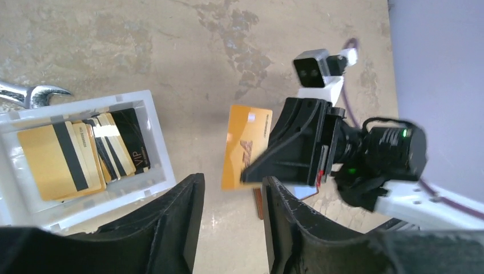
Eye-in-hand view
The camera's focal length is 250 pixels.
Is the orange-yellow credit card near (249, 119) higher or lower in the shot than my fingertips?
higher
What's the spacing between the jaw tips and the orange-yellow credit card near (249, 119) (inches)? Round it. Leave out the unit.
4
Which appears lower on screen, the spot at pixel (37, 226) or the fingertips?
the spot at pixel (37, 226)
